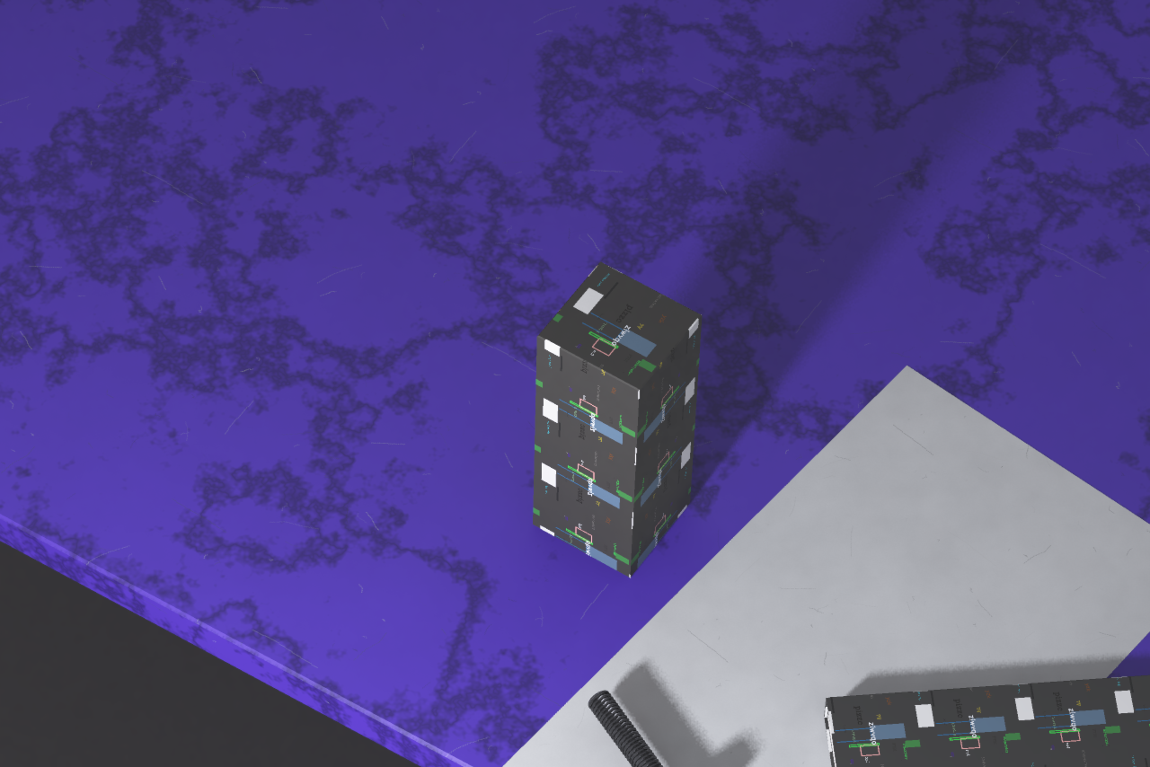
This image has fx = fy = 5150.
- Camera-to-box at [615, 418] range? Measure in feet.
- 10.2 feet.
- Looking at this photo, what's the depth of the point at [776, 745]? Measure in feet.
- 10.4 feet.
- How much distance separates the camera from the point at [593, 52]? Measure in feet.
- 11.5 feet.
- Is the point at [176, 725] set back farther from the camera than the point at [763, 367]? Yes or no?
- Yes.
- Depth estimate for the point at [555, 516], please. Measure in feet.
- 10.6 feet.
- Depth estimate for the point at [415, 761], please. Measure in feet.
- 10.4 feet.
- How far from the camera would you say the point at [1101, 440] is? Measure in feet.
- 10.8 feet.
